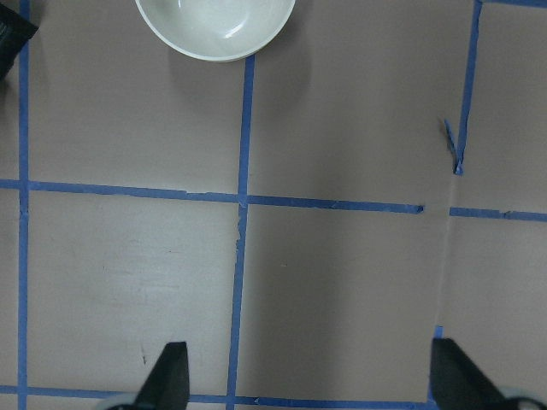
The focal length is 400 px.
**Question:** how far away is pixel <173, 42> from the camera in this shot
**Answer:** approximately 36.2 cm

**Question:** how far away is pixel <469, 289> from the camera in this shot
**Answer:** approximately 46.7 cm

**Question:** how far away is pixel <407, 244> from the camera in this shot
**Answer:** approximately 45.8 cm

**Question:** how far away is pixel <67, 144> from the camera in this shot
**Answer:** approximately 43.1 cm

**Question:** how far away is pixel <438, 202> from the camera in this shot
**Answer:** approximately 45.4 cm

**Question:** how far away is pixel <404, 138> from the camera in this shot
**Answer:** approximately 44.5 cm

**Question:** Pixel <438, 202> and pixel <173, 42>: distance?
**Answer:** approximately 32.9 cm

